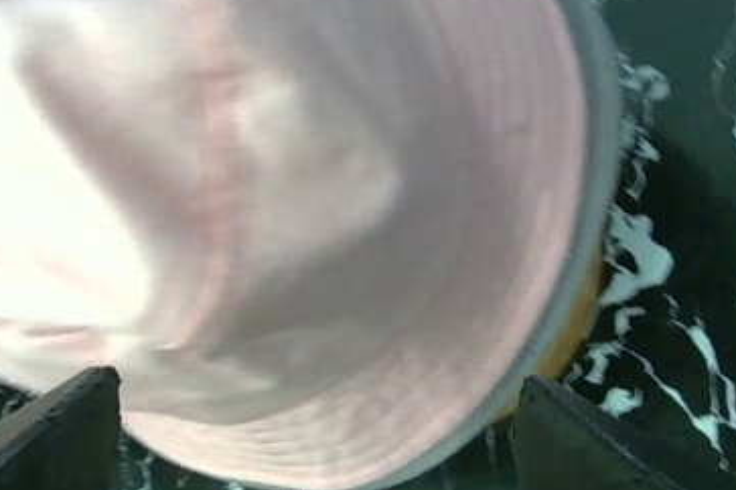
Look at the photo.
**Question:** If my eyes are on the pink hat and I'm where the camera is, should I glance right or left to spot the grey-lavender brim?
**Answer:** Right.

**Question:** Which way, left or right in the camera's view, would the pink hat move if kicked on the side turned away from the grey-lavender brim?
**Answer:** Right.

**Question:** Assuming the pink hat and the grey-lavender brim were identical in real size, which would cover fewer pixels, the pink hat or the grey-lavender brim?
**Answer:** The grey-lavender brim.

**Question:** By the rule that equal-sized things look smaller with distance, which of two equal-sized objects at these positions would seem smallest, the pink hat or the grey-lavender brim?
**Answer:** The grey-lavender brim.

